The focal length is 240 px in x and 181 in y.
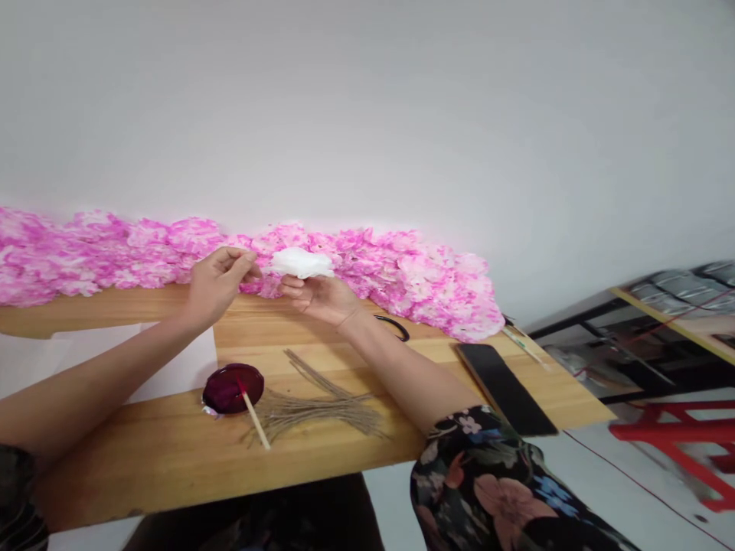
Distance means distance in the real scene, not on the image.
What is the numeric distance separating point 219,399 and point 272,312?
0.598 ft

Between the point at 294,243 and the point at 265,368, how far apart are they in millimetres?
251

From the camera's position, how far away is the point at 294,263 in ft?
0.824

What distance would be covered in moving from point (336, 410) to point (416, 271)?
1.001 feet

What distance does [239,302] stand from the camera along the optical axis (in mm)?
371

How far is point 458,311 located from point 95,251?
0.600 m

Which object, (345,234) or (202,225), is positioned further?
(345,234)

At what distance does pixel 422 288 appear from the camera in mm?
496

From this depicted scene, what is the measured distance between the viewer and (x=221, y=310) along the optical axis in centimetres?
23.6

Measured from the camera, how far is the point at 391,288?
0.500 metres

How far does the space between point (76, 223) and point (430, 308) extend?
571mm

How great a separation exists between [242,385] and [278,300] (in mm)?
188

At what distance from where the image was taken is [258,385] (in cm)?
25.6

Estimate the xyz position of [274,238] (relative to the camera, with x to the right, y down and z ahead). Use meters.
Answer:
(-0.151, -0.081, 0.371)

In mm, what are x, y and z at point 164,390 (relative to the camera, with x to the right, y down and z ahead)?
(-232, 179, 231)

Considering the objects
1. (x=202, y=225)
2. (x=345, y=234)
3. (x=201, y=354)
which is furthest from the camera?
(x=345, y=234)

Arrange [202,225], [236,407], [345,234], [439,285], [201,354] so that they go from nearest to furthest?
[236,407], [201,354], [202,225], [345,234], [439,285]

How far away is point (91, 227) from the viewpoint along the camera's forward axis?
23.6 centimetres

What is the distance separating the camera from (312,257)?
264mm

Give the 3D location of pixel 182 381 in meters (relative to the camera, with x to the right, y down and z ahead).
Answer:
(-0.221, 0.172, 0.247)

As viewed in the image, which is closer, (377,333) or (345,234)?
(377,333)

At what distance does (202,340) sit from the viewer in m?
0.296
